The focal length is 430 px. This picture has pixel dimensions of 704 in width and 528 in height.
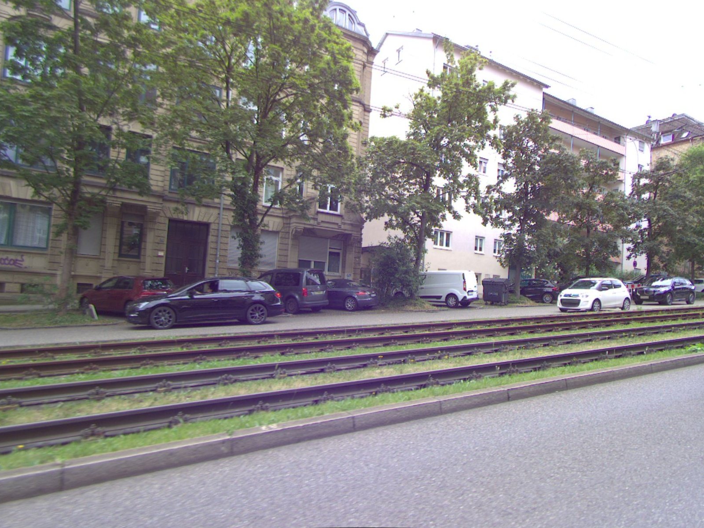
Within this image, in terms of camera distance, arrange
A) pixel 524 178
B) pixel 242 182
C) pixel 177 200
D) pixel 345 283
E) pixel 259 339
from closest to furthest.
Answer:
1. pixel 259 339
2. pixel 242 182
3. pixel 345 283
4. pixel 177 200
5. pixel 524 178

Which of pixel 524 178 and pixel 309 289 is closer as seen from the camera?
pixel 309 289

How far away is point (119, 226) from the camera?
2034 cm

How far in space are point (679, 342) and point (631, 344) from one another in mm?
1768

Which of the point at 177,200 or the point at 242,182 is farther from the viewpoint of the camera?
the point at 177,200

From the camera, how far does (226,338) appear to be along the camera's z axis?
28.8ft

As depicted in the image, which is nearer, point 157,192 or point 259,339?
point 259,339

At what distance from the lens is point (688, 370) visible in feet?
20.8

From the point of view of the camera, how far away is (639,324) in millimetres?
10970

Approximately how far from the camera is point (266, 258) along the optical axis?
23.6m

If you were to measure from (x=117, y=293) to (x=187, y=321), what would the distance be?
4.52m

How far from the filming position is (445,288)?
21.8 m

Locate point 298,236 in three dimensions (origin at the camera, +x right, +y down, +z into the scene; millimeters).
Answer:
(-2947, -1499, 24393)

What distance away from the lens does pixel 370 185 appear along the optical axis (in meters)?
19.3

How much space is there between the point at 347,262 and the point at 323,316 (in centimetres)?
1052

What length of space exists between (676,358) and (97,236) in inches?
837

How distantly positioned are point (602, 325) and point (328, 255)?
1599 centimetres

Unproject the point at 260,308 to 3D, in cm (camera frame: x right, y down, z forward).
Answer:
(-280, 132, 1342)

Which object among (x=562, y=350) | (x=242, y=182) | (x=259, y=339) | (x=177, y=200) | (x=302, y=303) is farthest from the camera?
(x=177, y=200)

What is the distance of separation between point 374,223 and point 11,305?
22767 millimetres

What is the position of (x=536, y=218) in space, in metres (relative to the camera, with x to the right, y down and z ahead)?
(10.37, -2.45, 24.06)

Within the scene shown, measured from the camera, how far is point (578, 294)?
18230mm

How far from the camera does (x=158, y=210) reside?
20757mm
